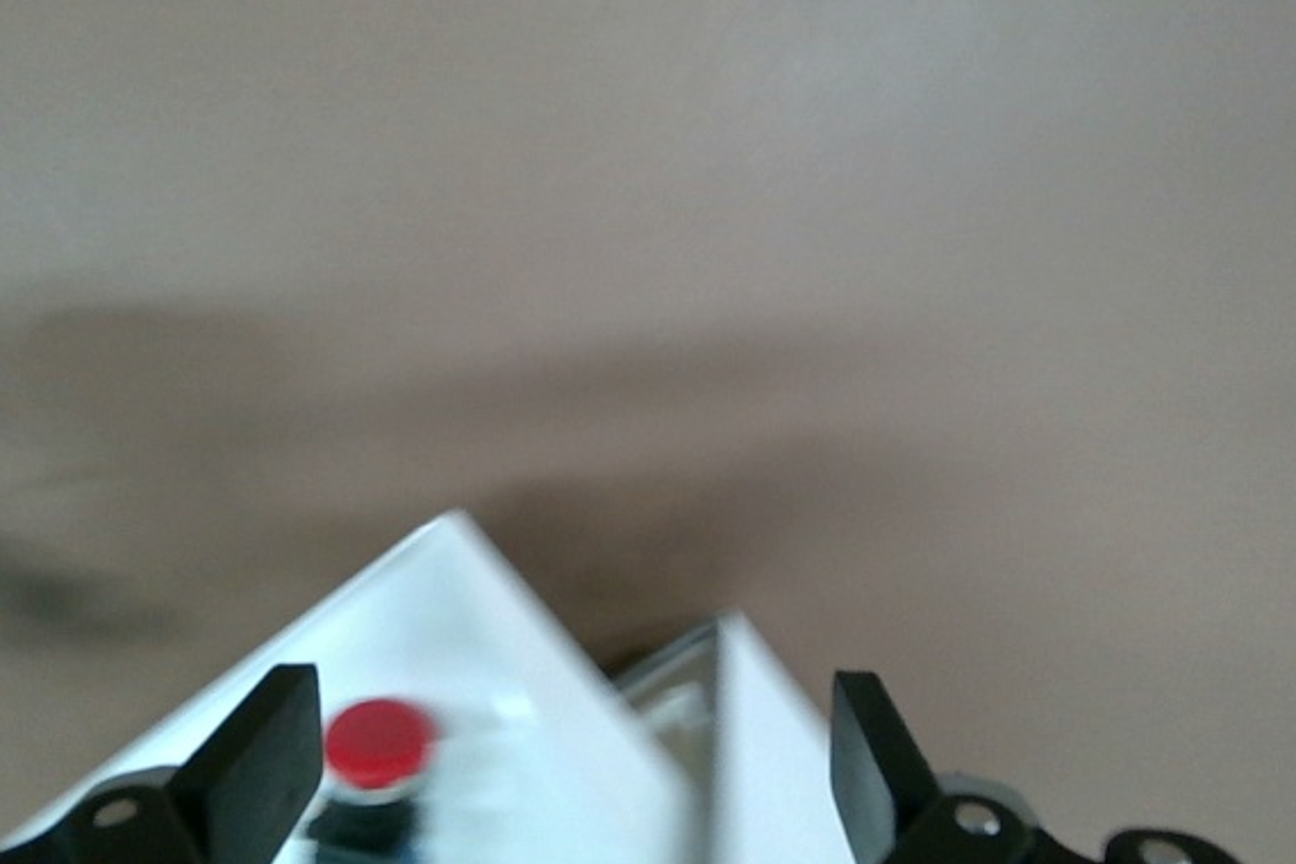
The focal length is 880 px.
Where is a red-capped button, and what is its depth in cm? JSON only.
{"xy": [380, 740], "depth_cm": 29.9}
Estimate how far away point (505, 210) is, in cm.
41.8
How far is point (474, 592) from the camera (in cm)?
31.2
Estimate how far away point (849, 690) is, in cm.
13.7
